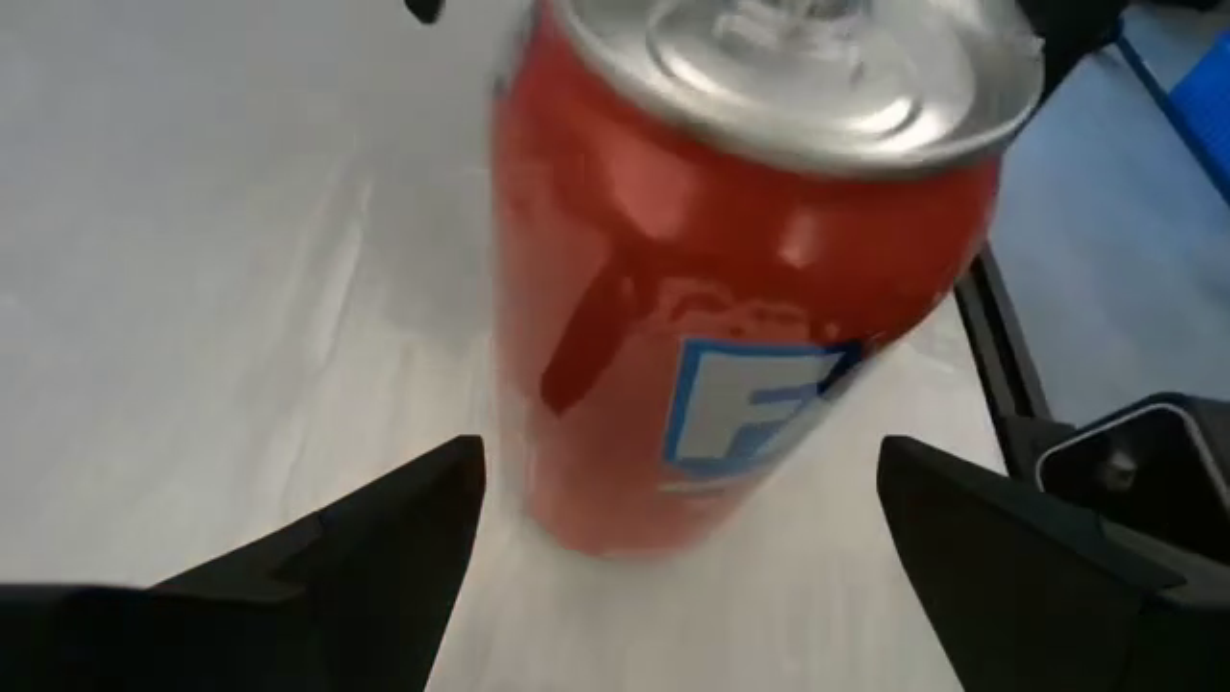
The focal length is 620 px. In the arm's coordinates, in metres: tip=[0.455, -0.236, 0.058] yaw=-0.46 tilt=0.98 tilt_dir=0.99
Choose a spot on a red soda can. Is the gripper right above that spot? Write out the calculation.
Red soda can: pixel (750, 145)
Going straight down, the gripper lands at: (678, 461)
Offset right in the picture ≈ -0.009 m (as if seen from straight overhead; perspective puts the point's pixel right of the landing spot)
Offset up in the picture ≈ 0.001 m
Picture right, in the arm's axes = (cos(yaw), sin(yaw)) = (cos(-0.46), sin(-0.46)) = (0.896, -0.444)
Picture up, in the arm's axes = (-sin(yaw), cos(yaw)) = (0.444, 0.896)
Move = offset right × picture right + offset up × picture up = -0.009 × (0.896, -0.444) + 0.001 × (0.444, 0.896) = (-0.008, 0.005) m
Goal = tip + move = (0.455, -0.236) + (-0.008, 0.005) = (0.447, -0.231) m
Distance to move = √((-0.008)² + 0.005²) = 0.009 m
Lined up (within 0.02 m)? 0.009 < 0.02, so yes
